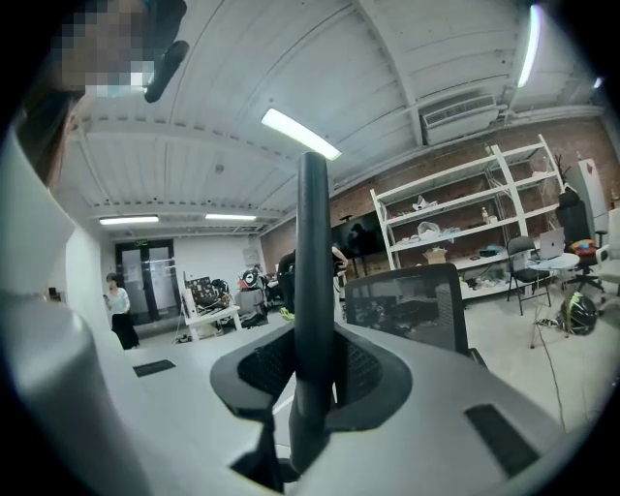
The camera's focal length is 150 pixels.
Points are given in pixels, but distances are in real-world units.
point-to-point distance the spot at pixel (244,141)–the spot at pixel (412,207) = 3.0 m
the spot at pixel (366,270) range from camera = 2.9 m
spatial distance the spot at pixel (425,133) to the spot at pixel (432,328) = 3.0 m
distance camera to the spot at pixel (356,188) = 3.1 m
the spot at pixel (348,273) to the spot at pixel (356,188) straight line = 2.0 m
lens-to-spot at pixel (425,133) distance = 1.7 m
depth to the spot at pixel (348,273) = 3.3 m
